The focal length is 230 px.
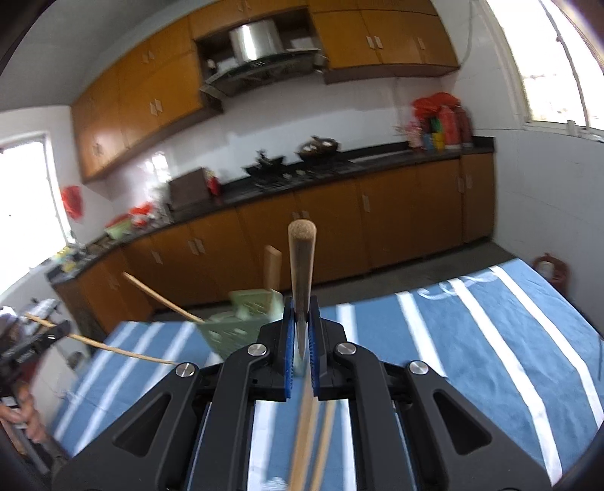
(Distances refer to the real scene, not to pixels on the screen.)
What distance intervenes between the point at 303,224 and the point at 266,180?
1.654 metres

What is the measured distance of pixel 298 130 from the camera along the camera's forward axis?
177.4 centimetres

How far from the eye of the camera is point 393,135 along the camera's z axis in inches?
69.10

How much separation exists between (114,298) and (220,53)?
226.4 cm

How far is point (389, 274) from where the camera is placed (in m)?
1.603

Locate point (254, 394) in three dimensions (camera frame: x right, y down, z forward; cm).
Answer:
(-1.6, 5.0, 6.6)

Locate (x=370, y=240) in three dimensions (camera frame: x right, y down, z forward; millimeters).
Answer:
(463, -36, 1526)

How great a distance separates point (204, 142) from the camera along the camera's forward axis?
1812 mm

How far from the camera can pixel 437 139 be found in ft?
5.004

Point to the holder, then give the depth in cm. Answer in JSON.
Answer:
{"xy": [241, 321], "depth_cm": 29.8}

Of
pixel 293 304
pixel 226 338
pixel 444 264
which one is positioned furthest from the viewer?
pixel 444 264

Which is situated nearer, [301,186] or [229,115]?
[301,186]

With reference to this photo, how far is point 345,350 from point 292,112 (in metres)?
1.999

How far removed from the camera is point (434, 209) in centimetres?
142.2

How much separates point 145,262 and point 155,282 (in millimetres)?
200

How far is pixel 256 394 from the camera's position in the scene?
2.59 inches

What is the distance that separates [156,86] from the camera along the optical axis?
4.105 ft

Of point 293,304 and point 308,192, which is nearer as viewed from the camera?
point 293,304
